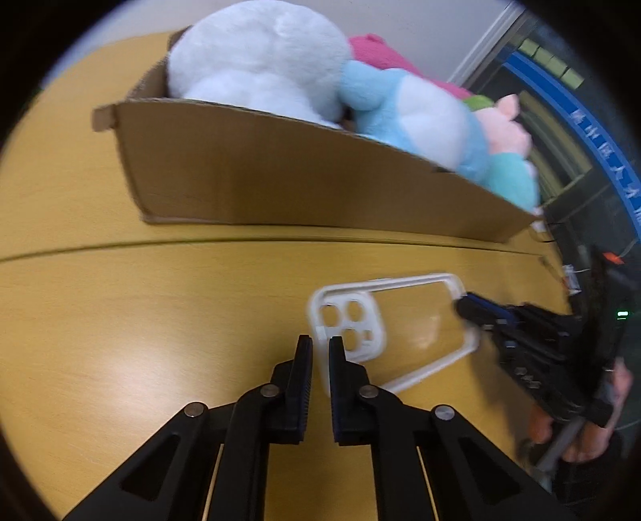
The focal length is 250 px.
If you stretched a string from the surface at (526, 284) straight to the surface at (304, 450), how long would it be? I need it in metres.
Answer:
It comes to 0.365 m.
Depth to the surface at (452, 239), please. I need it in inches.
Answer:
Somewhere near 9.1 in.
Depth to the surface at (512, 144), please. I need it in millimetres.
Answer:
Estimated at 215 mm.
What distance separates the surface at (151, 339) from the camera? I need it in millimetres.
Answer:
It's about 104 mm away.
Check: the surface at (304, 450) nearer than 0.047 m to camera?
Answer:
nope
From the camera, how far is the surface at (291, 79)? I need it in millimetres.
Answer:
About 143 mm.
